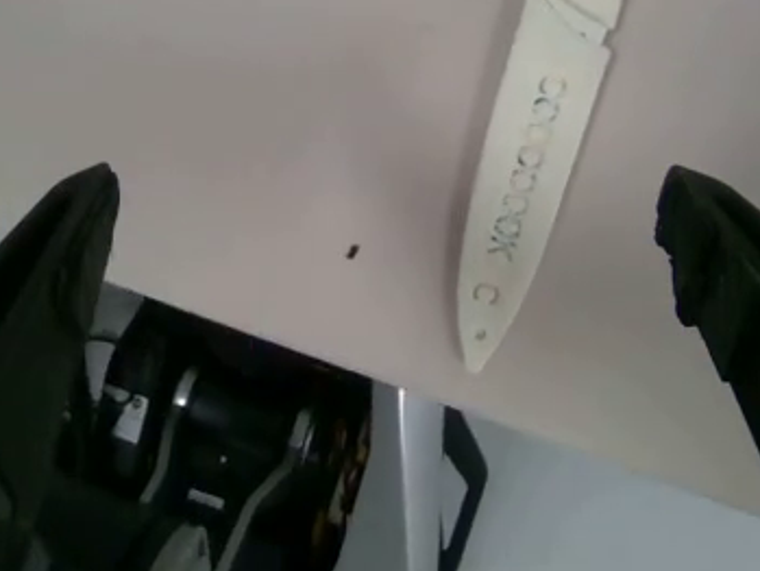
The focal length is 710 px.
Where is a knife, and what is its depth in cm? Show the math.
Position in the image: (556, 64)
Opposite edges: (505, 67), (596, 98)
Size in the image = √((596 − 505)² + (98 − 67)²) = 96 px
Actual size ≈ 2.7 cm
Depth = focal length × actual size / size in the image = 710 × 2.7 / 96 = 20.0 cm
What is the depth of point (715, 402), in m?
0.214
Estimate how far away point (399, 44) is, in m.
0.216
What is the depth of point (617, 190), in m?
0.211
